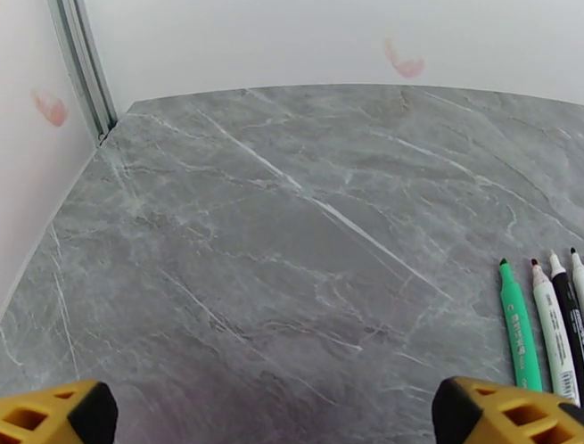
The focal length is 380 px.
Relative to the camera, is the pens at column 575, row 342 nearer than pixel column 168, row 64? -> yes
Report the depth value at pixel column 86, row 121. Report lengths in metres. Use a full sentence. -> Pixel column 86, row 121 lies at roughly 0.427 m from the camera.
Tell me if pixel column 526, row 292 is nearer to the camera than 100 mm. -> no
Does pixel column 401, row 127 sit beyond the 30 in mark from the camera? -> no
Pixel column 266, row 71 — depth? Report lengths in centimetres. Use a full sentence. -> In this image, the depth of pixel column 266, row 71 is roughly 43.5 cm.
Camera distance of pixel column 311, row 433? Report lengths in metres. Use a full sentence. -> Pixel column 311, row 433 has a depth from the camera of 0.167 m.
